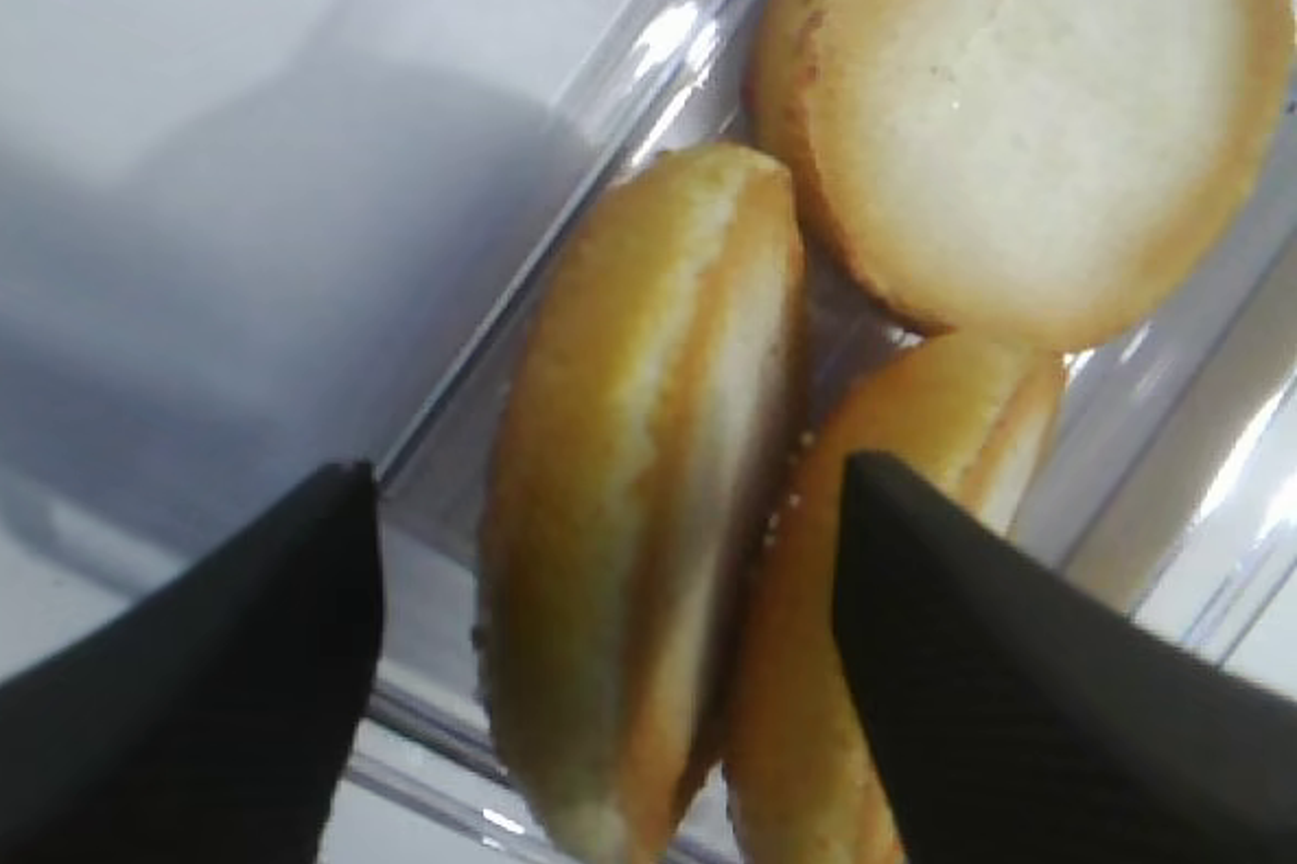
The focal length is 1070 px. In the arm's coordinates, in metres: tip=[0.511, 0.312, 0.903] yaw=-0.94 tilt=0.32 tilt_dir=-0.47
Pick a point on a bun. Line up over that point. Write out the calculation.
Bun: pixel (1022, 55)
Going straight down, the gripper lands at: (607, 576)
Offset right in the picture ≈ 0.086 m
Offset up in the picture ≈ 0.058 m
Picture right, in the arm's axes = (cos(yaw), sin(yaw)) = (cos(-0.94), sin(-0.94)) = (0.590, -0.808)
Picture up, in the arm's axes = (-sin(yaw), cos(yaw)) = (0.808, 0.590)
Move = offset right × picture right + offset up × picture up = 0.086 × (0.590, -0.808) + 0.058 × (0.808, 0.590) = (0.098, -0.035) m
Target = tip + move = (0.511, 0.312) + (0.098, -0.035) = (0.609, 0.277) m
Distance to move = √(0.098² + (-0.035)²) = 0.104 m
Lined up before moving (within 0.02 m)? 0.104 ≥ 0.02, so no
